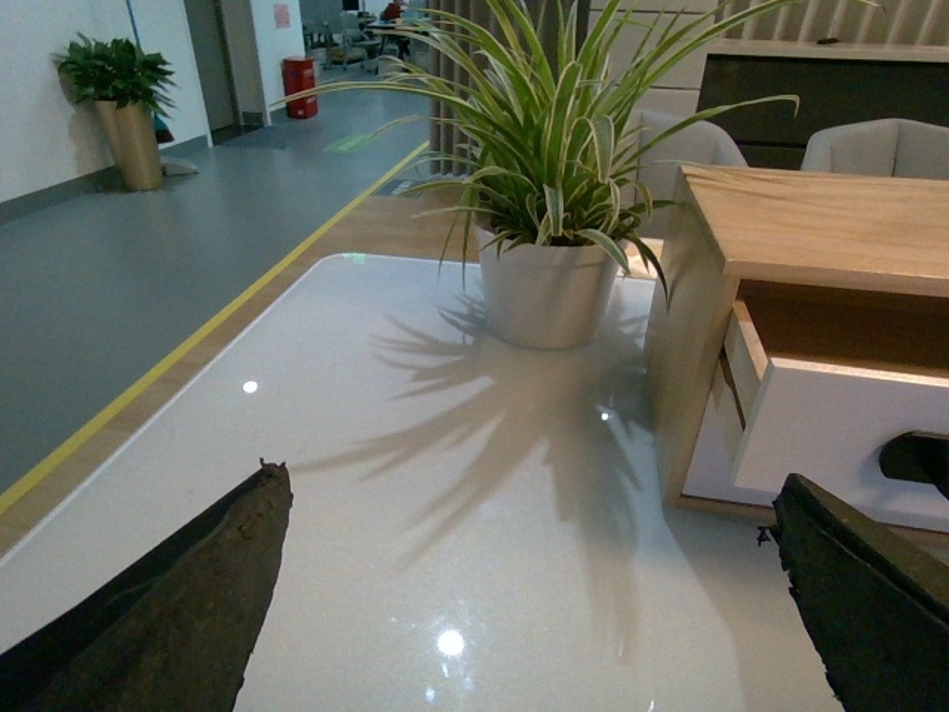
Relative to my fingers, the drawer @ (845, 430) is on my right.
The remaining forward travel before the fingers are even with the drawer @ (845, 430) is 0.157 metres.
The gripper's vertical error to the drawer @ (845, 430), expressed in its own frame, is 0.104 metres down.
